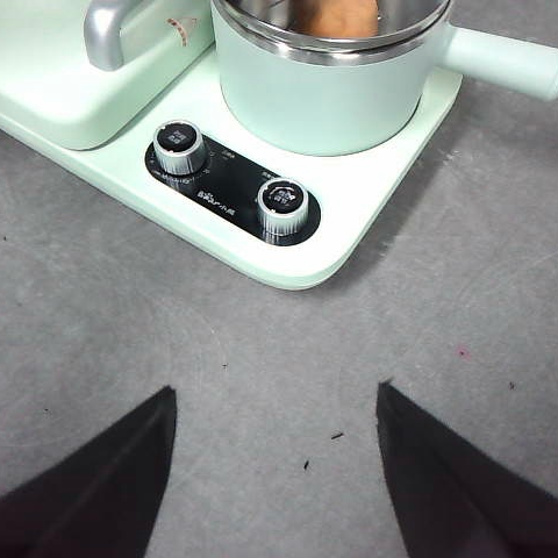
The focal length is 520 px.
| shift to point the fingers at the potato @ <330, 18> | 3.4 centimetres right; 10.4 centimetres up |
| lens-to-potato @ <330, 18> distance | 32.9 centimetres |
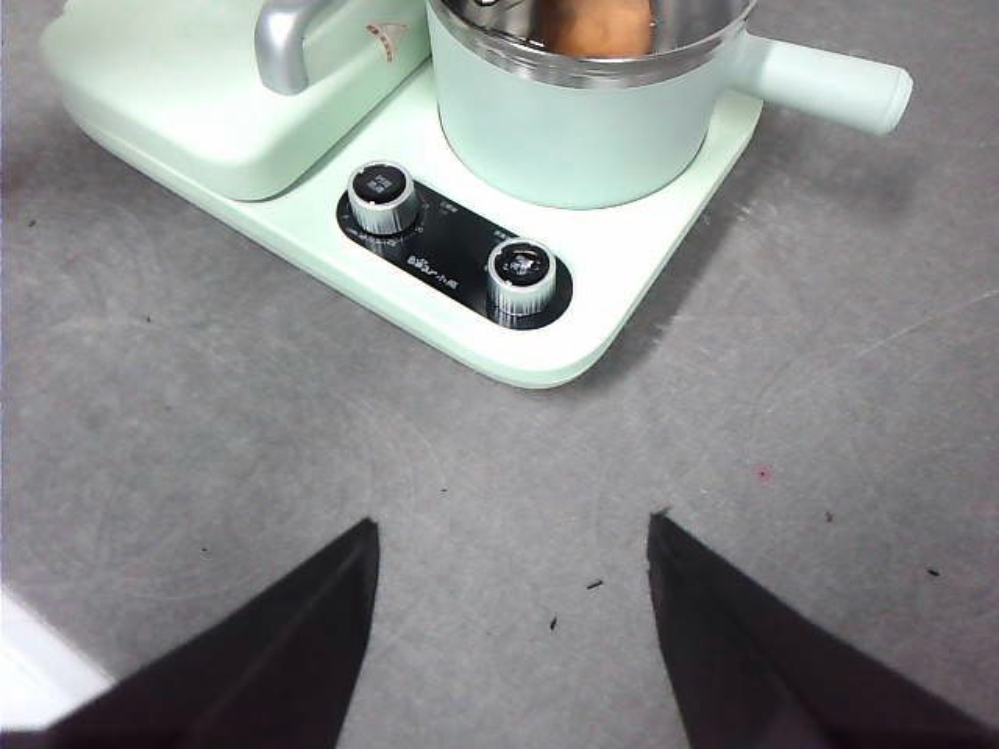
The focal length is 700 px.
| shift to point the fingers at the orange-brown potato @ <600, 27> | 4.1 centimetres right; 10.3 centimetres up |
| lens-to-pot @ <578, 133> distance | 32.6 centimetres |
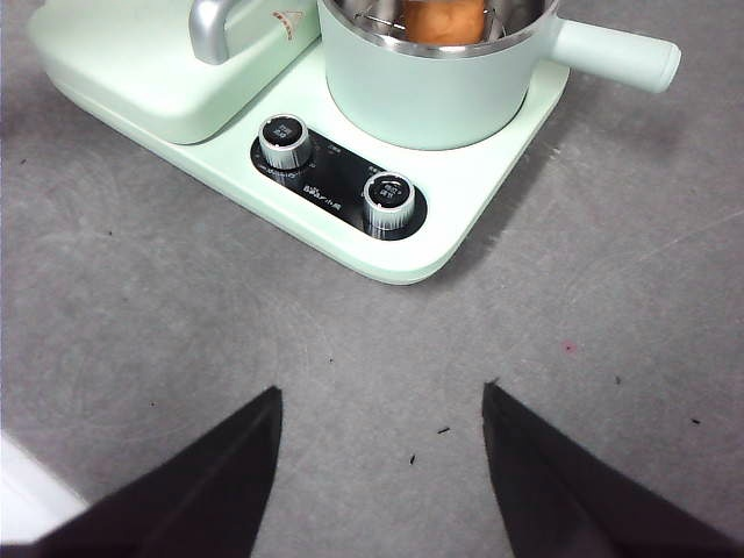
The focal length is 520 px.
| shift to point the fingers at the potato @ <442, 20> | 3.7 centimetres right; 10.2 centimetres up |
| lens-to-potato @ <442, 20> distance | 32.6 centimetres |
